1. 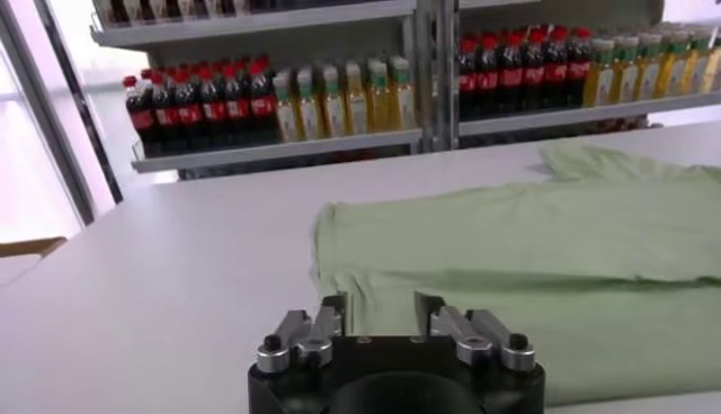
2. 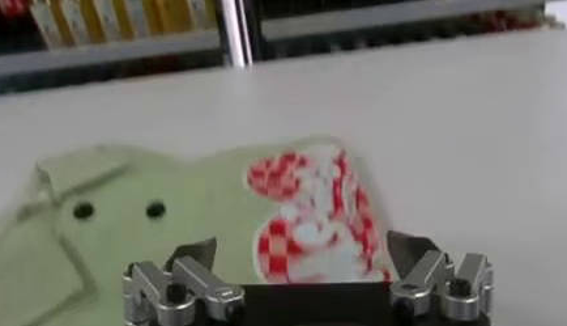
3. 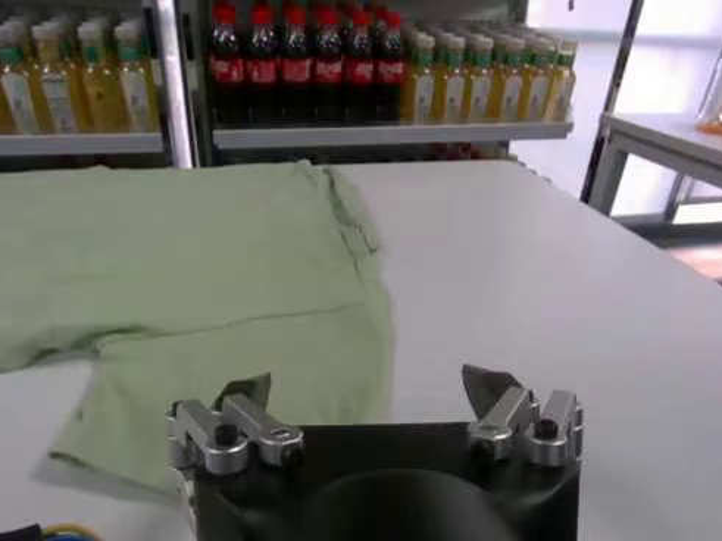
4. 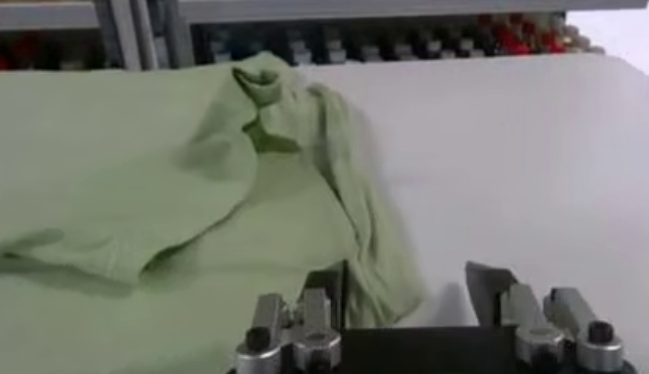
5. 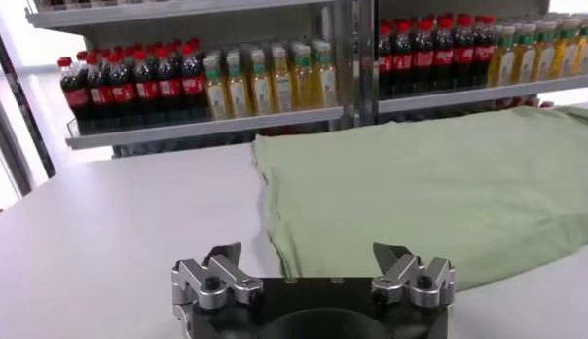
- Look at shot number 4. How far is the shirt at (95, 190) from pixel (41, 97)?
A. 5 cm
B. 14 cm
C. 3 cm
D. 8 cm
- B. 14 cm
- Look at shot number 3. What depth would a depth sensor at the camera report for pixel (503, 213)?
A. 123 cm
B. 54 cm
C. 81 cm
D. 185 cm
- B. 54 cm
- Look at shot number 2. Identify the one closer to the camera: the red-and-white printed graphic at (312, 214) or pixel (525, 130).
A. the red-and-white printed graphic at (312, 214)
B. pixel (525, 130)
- A. the red-and-white printed graphic at (312, 214)
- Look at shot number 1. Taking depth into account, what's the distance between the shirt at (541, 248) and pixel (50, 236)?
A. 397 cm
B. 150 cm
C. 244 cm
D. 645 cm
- C. 244 cm
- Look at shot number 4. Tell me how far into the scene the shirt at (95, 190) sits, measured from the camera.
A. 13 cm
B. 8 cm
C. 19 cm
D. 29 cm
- D. 29 cm
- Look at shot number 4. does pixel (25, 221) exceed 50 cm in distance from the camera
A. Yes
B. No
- B. No
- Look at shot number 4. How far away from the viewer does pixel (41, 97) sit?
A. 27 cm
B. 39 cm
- B. 39 cm
